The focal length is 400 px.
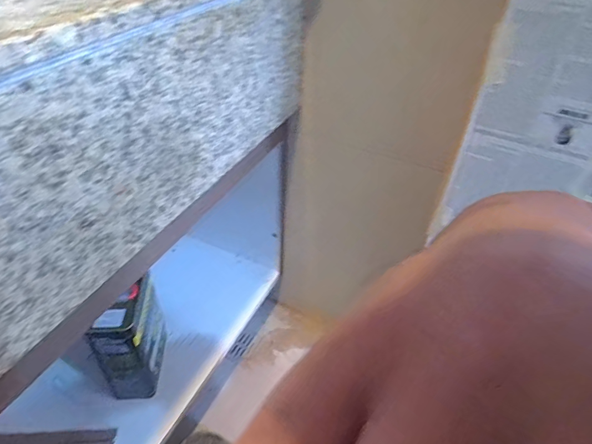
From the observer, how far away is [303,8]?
67.7 centimetres

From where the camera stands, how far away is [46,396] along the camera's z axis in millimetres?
839

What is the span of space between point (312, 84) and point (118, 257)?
1.922 feet

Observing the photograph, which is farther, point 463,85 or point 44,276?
point 463,85

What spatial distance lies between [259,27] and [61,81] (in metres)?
0.338

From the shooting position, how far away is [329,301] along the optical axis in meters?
1.196

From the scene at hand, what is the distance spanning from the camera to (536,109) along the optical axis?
0.513 metres

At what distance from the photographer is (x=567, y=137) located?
1.686 ft

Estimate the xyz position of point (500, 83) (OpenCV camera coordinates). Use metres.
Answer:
(0.261, -0.178, 0.520)

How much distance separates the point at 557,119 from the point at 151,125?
0.491 m

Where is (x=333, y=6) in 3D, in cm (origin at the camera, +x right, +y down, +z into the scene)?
(7.1, -40.7, 76.1)

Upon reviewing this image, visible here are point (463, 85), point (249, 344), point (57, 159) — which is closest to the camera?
point (57, 159)

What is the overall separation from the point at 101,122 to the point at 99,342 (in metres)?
0.484

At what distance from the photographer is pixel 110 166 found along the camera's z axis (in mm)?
402

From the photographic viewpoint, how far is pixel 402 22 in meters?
0.726

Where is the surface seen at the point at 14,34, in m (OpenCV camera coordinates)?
(-0.202, -0.135, 0.284)

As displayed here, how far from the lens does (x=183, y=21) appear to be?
16.96 inches

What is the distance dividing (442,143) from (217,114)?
0.599 m

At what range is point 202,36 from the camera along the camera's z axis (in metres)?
0.466

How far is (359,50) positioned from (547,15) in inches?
15.73

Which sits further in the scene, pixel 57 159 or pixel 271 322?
pixel 271 322

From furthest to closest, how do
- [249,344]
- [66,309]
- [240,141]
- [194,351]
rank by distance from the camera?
[249,344], [194,351], [240,141], [66,309]

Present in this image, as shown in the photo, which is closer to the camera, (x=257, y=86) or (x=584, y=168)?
(x=584, y=168)
